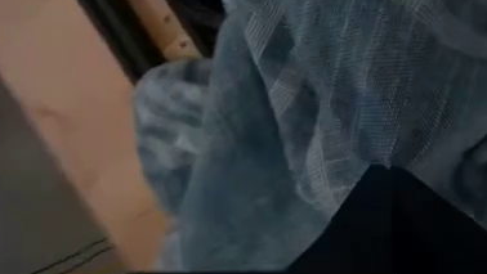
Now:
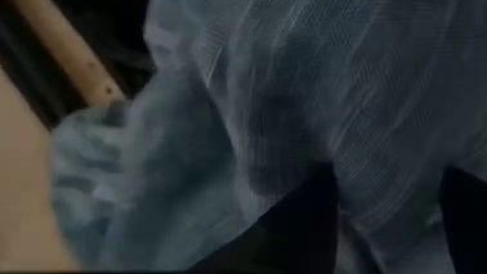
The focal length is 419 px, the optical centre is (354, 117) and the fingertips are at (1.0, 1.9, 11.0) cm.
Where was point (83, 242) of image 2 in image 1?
[163, 185]
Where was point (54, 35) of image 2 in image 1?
out of view
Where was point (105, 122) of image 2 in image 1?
[184, 79]
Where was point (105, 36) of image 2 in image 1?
out of view
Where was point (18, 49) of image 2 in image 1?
[104, 3]
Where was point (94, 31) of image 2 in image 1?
out of view
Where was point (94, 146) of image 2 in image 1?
[176, 101]
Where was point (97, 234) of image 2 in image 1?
[177, 180]
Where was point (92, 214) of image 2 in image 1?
[173, 162]
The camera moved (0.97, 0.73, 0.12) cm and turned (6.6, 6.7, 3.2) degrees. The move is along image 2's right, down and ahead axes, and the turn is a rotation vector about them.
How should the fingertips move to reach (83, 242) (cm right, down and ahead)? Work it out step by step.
In image 1: (163, 185)
Lens distortion: small, but the shift is too small to rely on once the turn is undone
Estimated depth ≈ 20.0 cm
Right of the camera ≈ -13.1 cm
Down from the camera ≈ 6.1 cm
Offset = (right, down, depth) - fingertips = (-13.1, 6.1, 20.0) - (1.0, 1.9, 11.0) = (-14.1, 4.2, 9.0) cm
Between the fingers? no
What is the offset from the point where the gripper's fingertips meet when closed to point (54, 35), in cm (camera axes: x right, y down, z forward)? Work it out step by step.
In image 1: out of view, so can't triangulate
Estimated depth ≈ 25.5 cm
Right of the camera ≈ -18.5 cm
Down from the camera ≈ -5.1 cm
Offset = (right, down, depth) - fingertips = (-18.5, -5.1, 25.5) - (1.0, 1.9, 11.0) = (-19.5, -7.0, 14.5) cm
Between the fingers? no
